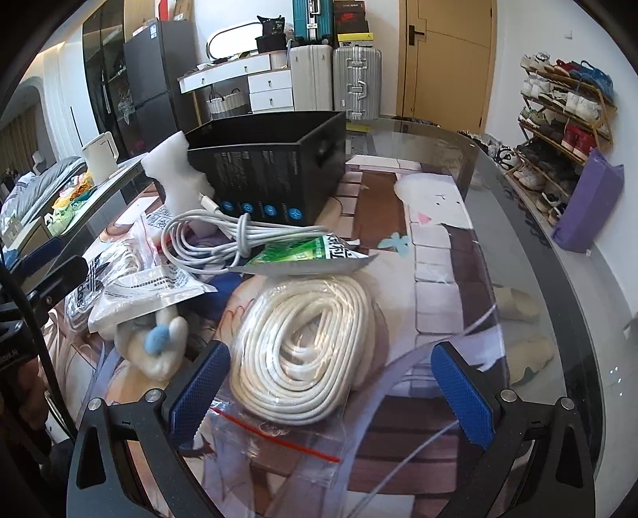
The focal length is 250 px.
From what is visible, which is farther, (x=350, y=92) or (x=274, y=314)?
(x=350, y=92)

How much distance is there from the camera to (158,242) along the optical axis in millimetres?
165

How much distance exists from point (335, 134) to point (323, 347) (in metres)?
0.182

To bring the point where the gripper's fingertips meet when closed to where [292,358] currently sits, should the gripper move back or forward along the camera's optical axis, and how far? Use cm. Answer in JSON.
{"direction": "back", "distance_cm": 2.2}

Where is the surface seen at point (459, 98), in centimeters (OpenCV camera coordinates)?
(122.1, -168.7, 161.8)

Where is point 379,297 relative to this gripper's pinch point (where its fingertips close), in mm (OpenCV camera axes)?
(29, -23, 20)

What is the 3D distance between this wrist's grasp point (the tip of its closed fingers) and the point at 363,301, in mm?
29

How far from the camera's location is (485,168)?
311 millimetres

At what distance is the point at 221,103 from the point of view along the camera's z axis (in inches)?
57.60

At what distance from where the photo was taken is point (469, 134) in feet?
5.271

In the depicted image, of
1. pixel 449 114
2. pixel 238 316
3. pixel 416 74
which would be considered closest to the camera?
pixel 238 316

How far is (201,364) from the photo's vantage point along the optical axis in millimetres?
82

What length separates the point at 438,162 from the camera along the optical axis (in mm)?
325

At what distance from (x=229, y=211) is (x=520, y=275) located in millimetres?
256

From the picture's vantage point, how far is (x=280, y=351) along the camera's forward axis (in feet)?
0.354

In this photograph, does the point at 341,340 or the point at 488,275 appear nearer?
the point at 341,340

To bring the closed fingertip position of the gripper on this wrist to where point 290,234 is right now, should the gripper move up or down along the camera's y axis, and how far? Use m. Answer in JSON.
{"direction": "up", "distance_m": 0.062}

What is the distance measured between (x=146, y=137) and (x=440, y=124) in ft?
9.569

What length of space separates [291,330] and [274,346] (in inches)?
0.48

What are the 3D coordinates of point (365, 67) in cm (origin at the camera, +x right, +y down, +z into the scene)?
(23.9, -145.0, 123.1)

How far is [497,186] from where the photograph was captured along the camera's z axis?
270 millimetres

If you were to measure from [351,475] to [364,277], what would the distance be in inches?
4.66

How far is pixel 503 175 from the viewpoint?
0.302 m

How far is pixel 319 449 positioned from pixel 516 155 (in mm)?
1973

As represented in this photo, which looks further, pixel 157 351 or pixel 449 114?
pixel 449 114

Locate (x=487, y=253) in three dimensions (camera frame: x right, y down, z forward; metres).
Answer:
(0.132, -0.019, 0.176)

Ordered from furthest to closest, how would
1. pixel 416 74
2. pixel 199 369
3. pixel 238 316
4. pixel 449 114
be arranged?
pixel 449 114, pixel 416 74, pixel 238 316, pixel 199 369
